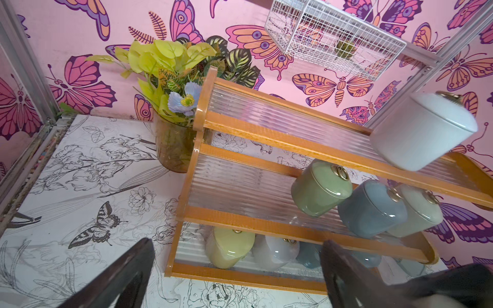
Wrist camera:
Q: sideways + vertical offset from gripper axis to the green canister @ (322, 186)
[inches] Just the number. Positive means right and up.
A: 5.2, -3.2
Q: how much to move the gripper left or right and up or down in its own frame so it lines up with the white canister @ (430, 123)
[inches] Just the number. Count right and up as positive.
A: 8.8, 1.0
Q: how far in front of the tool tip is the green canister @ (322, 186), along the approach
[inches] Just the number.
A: 6.1
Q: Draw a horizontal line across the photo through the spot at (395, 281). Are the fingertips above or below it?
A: above
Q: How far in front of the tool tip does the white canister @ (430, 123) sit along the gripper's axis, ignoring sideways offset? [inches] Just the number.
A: 5.1
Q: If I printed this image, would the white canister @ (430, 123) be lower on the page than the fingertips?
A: no
